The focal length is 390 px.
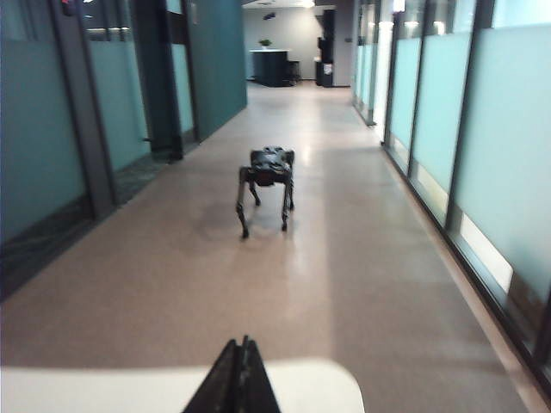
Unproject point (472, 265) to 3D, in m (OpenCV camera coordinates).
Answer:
(1.049, 0.330, 2.152)

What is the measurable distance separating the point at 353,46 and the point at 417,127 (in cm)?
450.0

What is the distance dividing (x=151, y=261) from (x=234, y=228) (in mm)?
640

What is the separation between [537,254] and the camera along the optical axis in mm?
1561

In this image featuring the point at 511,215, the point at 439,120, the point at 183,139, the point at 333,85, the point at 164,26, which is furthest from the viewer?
the point at 333,85

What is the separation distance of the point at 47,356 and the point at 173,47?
12.195ft

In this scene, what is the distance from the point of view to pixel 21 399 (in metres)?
0.422

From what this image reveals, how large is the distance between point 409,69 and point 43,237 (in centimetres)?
335.7

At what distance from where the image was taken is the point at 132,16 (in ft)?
11.530

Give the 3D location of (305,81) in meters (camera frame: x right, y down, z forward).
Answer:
(0.493, -2.470, 7.805)

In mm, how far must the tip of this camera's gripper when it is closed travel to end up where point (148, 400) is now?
394

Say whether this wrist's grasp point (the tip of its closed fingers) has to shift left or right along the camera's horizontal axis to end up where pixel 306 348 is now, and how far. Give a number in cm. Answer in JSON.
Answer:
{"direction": "right", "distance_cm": 11.9}

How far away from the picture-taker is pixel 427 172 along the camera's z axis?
3.089 metres

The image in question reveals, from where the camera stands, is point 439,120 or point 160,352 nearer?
point 160,352

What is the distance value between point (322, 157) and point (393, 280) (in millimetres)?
2671

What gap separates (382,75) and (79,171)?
13.187ft

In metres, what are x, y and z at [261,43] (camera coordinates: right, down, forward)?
(-0.366, -3.091, 7.498)

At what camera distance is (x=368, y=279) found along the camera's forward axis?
2140 mm

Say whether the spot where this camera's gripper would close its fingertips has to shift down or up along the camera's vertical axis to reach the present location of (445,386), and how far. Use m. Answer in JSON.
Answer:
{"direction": "down", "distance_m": 0.631}

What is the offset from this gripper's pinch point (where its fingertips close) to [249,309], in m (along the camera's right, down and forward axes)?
(-0.142, 0.467, 1.801)

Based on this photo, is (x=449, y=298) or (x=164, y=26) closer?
(x=449, y=298)

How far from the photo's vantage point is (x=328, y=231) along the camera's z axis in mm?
2722

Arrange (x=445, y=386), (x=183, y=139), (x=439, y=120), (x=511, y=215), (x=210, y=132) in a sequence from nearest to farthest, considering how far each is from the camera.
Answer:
1. (x=445, y=386)
2. (x=511, y=215)
3. (x=439, y=120)
4. (x=183, y=139)
5. (x=210, y=132)

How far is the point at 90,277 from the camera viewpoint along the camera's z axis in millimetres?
2193

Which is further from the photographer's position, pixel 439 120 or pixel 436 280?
pixel 439 120

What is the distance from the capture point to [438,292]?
201.9 centimetres

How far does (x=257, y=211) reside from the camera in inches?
121.04
